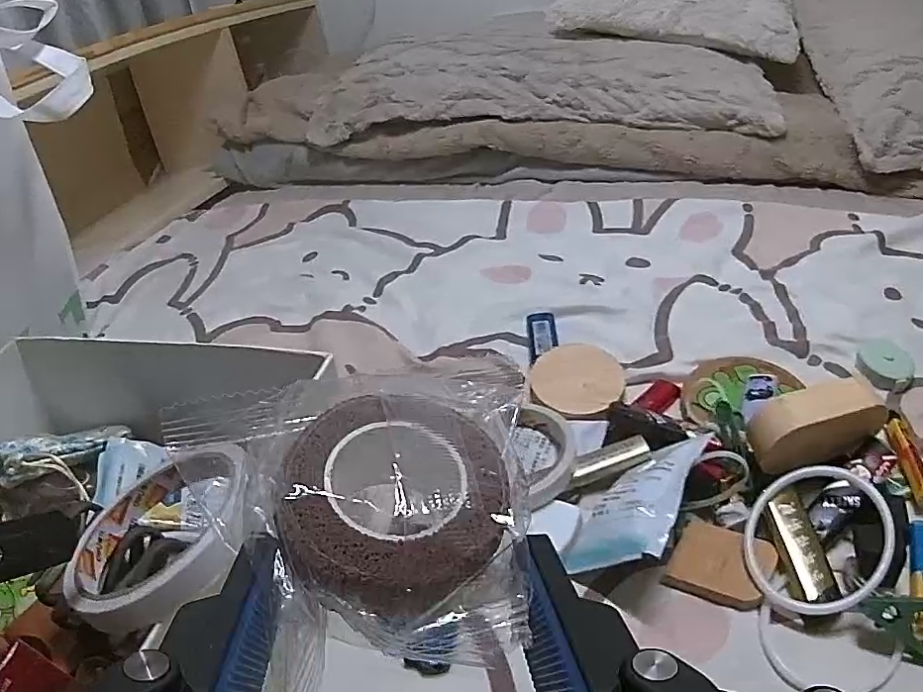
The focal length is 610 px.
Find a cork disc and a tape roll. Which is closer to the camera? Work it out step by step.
Cork disc: pixel (572, 381), depth ≈ 40.5 cm
Tape roll: pixel (391, 489), depth ≈ 12.1 cm
Comparison: 12.1 < 40.5
Answer: tape roll
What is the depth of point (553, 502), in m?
0.328
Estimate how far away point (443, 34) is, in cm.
82.9
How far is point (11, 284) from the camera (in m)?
0.458
